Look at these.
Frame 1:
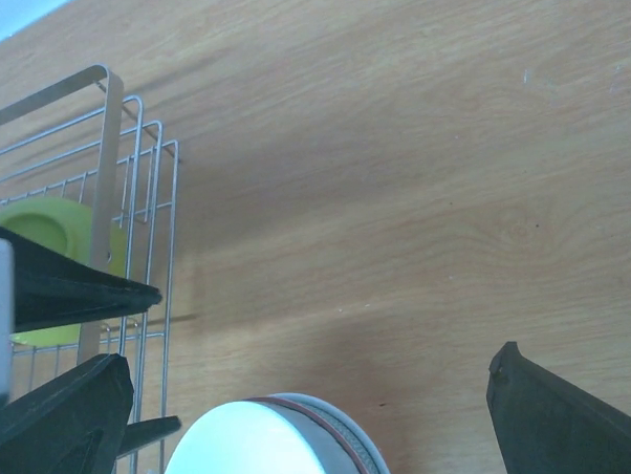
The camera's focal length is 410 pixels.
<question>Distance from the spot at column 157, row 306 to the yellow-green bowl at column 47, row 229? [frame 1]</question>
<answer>about 111 mm</answer>
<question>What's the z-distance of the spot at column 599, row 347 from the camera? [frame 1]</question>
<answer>about 227 mm</answer>
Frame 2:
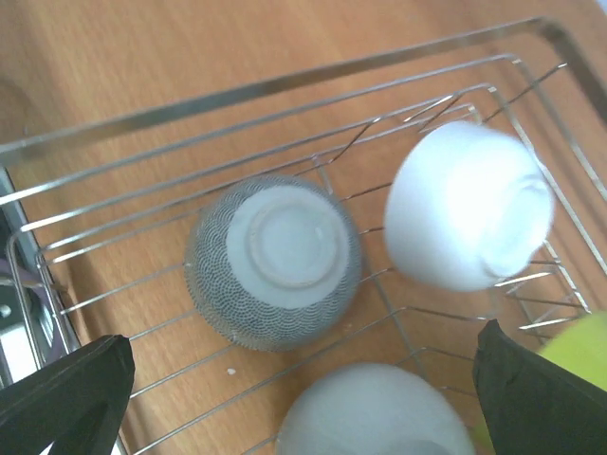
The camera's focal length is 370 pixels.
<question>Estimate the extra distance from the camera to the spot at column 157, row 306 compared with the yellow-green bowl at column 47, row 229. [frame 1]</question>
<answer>about 76 mm</answer>
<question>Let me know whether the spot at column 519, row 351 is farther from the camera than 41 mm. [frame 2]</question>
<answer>yes</answer>
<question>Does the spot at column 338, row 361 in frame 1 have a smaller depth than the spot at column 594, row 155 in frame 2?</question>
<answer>yes</answer>
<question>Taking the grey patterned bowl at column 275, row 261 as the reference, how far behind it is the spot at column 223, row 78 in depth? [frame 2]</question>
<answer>about 121 mm</answer>
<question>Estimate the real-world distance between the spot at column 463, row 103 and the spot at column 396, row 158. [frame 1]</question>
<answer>about 62 mm</answer>
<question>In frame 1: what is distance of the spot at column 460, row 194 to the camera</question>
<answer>about 280 mm</answer>
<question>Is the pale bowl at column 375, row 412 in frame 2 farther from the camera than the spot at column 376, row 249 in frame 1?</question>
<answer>no</answer>
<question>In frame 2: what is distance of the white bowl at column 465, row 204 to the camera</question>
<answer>about 196 mm</answer>
